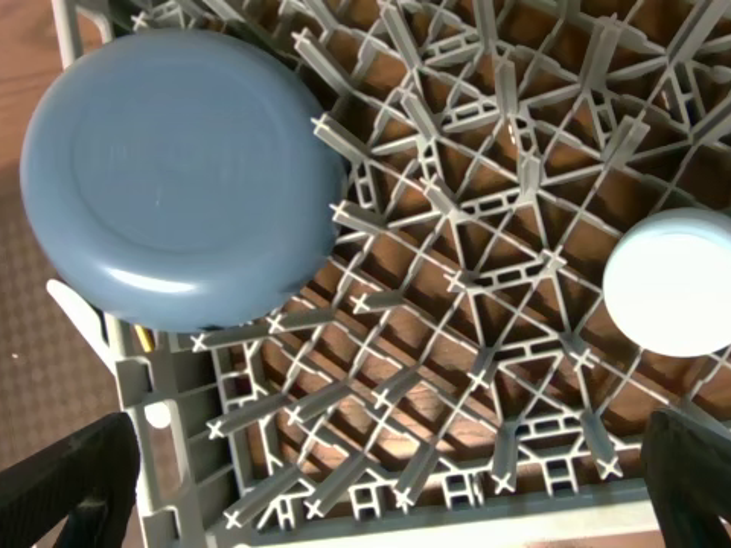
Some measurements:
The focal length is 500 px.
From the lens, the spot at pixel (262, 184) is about 11.5 inches away.
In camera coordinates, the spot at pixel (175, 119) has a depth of 11.6 inches.
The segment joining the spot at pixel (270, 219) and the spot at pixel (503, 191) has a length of 6.1 inches.
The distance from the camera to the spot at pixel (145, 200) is 11.3 inches.
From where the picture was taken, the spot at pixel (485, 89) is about 13.2 inches away.
